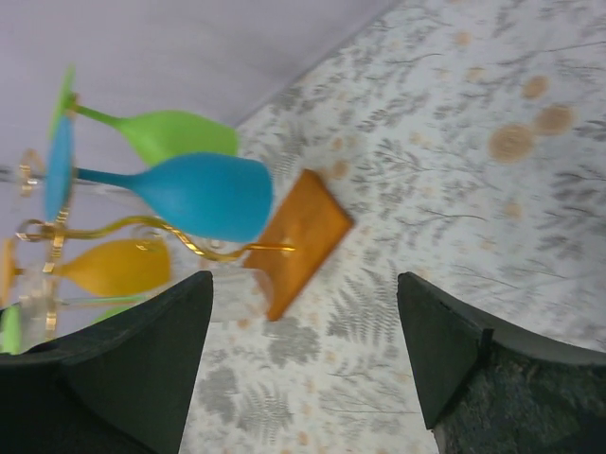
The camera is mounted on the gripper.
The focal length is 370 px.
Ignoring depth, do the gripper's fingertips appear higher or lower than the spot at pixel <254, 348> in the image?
In the image, the gripper's fingertips appear higher than the spot at pixel <254, 348>.
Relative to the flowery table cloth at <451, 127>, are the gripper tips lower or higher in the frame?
The gripper tips are lower in the frame.
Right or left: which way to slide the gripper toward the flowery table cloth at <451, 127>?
Right, I think.
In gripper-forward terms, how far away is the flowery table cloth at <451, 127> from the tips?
It's 272 mm.
